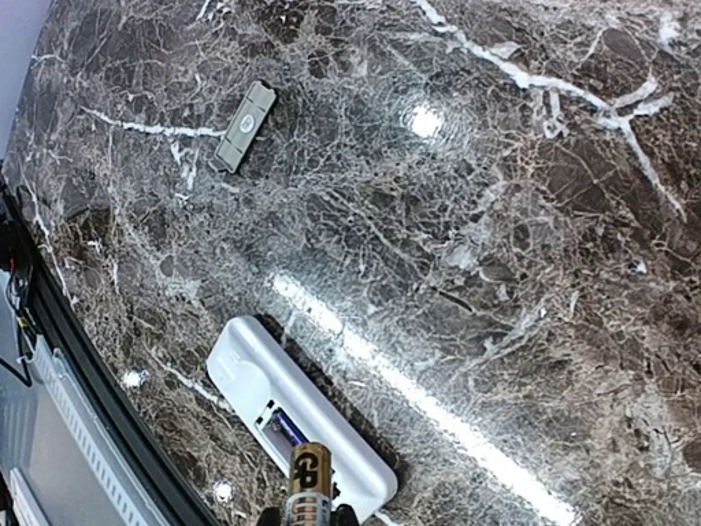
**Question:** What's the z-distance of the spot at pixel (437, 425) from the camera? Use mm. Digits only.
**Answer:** 206

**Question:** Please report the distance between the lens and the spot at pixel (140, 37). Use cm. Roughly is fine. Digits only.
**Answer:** 35

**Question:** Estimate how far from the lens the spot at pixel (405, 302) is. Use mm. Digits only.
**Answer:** 216

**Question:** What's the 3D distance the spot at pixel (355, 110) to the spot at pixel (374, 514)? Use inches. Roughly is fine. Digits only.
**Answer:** 8

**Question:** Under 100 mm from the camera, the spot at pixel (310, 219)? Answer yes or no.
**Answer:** no

